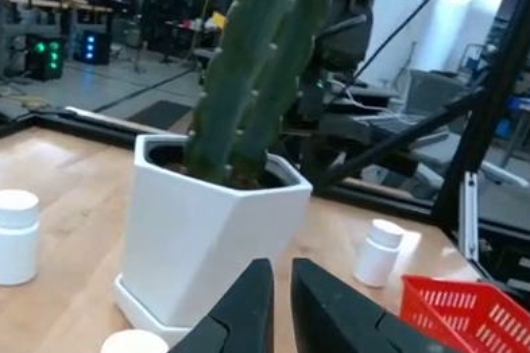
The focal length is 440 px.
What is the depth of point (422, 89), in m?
1.950
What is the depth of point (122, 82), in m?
4.344
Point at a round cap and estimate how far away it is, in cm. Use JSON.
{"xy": [14, 213], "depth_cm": 33.6}
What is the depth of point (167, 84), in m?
4.355
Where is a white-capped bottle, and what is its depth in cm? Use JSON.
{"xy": [379, 249], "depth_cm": 48.9}
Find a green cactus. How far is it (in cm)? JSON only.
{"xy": [259, 8], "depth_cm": 27.4}
